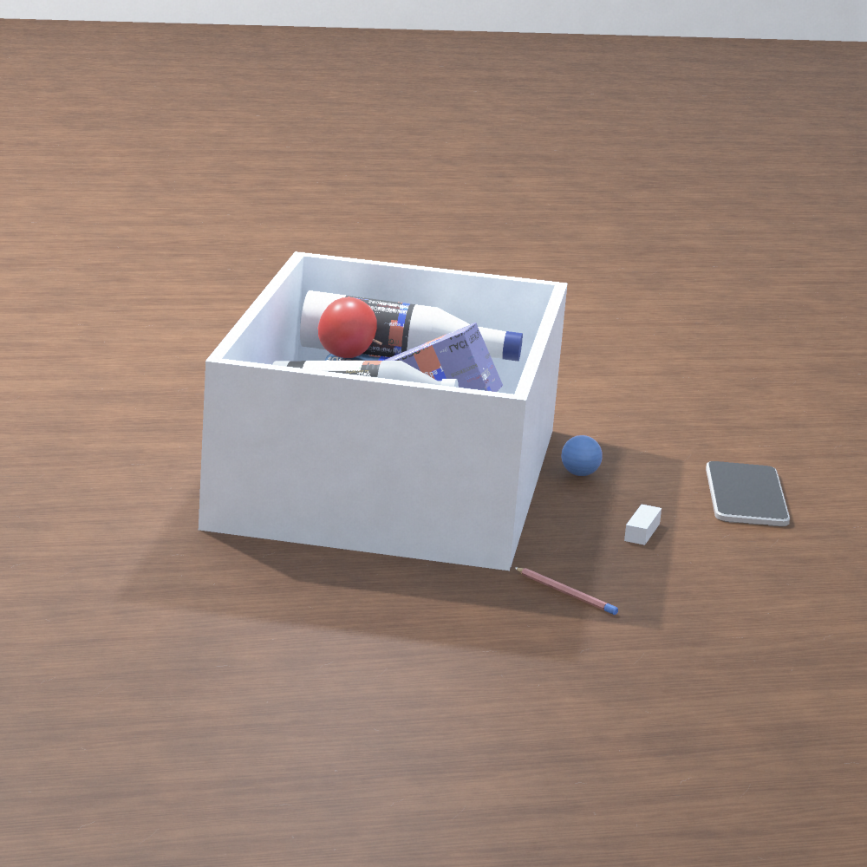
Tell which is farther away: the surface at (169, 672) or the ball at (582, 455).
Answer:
the ball at (582, 455)
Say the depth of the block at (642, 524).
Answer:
7.2 feet
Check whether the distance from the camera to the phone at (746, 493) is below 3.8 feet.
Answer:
no
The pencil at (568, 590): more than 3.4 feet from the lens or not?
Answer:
yes
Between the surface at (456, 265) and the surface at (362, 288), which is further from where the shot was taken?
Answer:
the surface at (456, 265)
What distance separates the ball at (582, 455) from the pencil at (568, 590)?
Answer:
1.0 feet
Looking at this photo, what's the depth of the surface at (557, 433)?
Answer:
8.1 feet
